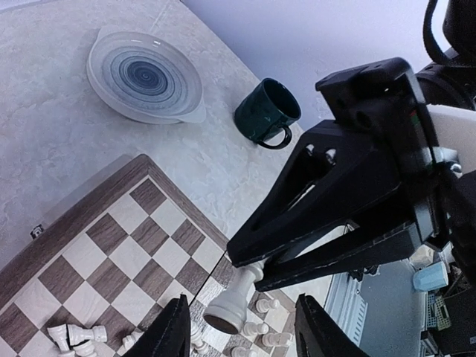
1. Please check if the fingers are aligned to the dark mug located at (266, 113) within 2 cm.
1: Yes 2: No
2
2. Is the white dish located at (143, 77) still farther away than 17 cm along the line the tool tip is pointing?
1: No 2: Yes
2
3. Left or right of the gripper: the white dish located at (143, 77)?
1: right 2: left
2
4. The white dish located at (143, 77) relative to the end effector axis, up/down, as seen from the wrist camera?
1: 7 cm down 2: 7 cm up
2
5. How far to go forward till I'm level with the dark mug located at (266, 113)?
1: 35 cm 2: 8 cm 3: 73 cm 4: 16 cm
1
